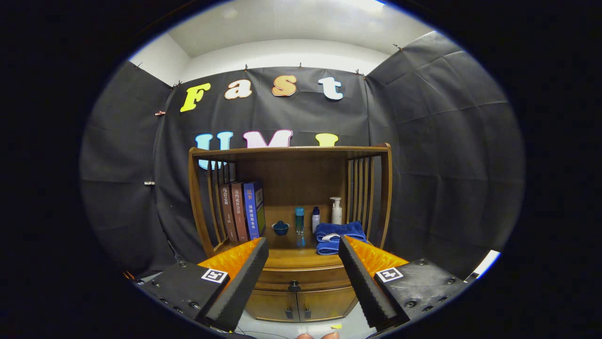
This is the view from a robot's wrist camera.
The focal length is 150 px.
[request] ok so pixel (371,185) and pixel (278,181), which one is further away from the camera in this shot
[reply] pixel (278,181)
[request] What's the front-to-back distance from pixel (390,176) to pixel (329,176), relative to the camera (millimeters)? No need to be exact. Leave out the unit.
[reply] 357
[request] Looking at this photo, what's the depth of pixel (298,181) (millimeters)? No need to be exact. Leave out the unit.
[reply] 718
